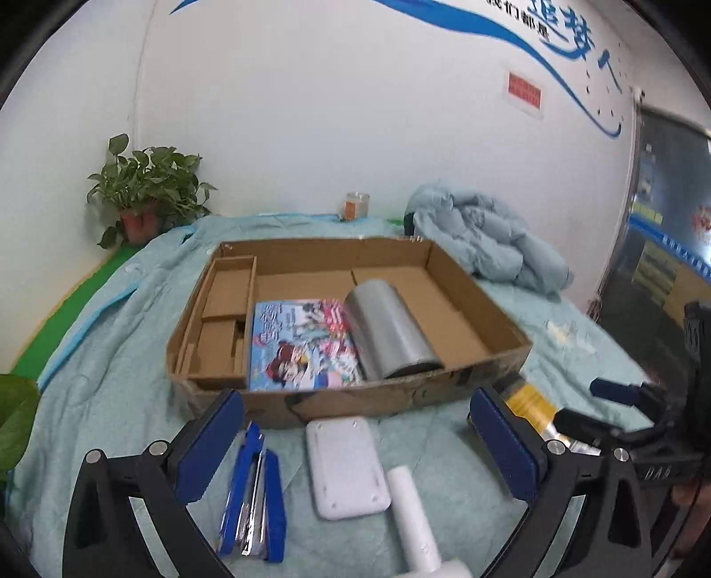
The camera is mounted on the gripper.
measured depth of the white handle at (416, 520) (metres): 0.174
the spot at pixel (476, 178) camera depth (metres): 1.045
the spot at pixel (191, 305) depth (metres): 0.321
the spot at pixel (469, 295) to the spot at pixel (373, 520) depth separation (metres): 0.260
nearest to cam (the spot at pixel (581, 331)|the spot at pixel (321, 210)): spot at pixel (581, 331)
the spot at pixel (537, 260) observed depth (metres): 0.568
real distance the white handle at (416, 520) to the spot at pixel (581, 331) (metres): 0.585
